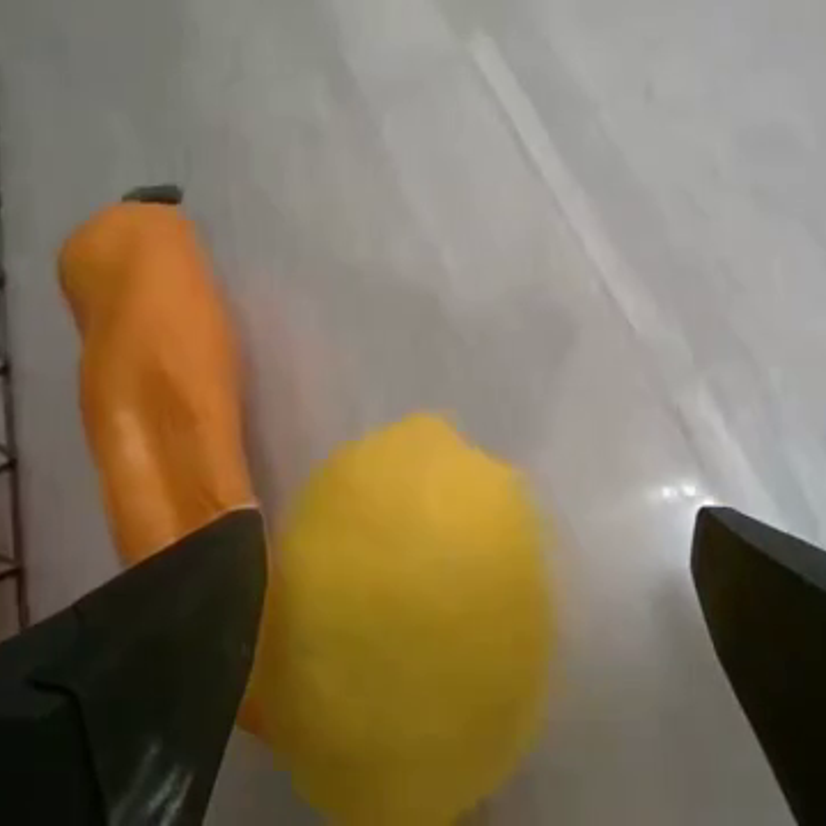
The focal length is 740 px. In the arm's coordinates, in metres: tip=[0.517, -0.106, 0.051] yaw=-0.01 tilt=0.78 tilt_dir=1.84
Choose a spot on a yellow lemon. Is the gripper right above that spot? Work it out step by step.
Yellow lemon: pixel (402, 609)
Going straight down, the gripper lands at: (486, 547)
Offset right in the picture ≈ -0.012 m
Offset up in the picture ≈ -0.009 m
Picture right, in the arm's axes = (cos(yaw), sin(yaw)) = (cos(-0.01), sin(-0.01)) = (1.000, -0.010)
Picture up, in the arm's axes = (-sin(yaw), cos(yaw)) = (0.010, 1.000)
Move = offset right × picture right + offset up × picture up = -0.012 × (1.000, -0.010) + (-0.009) × (0.010, 1.000) = (-0.012, -0.009) m
Goal = tip + move = (0.517, -0.106) + (-0.012, -0.009) = (0.505, -0.115) m
Distance to move = √((-0.012)² + (-0.009)²) = 0.015 m
Lined up (within 0.02 m)? 0.015 < 0.02, so yes
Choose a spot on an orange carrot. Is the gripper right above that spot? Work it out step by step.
Orange carrot: pixel (157, 393)
Going straight down, the gripper lands at: (486, 547)
Offset right in the picture ≈ -0.067 m
Offset up in the picture ≈ 0.036 m
Picture right, in the arm's axes = (cos(yaw), sin(yaw)) = (cos(-0.01), sin(-0.01)) = (1.000, -0.010)
Picture up, in the arm's axes = (-sin(yaw), cos(yaw)) = (0.010, 1.000)
Move = offset right × picture right + offset up × picture up = -0.067 × (1.000, -0.010) + 0.036 × (0.010, 1.000) = (-0.067, 0.037) m
Goal = tip + move = (0.517, -0.106) + (-0.067, 0.037) = (0.450, -0.069) m
Distance to move = √((-0.067)² + 0.037²) = 0.077 m
Lined up (within 0.02 m)? 0.077 ≥ 0.02, so no
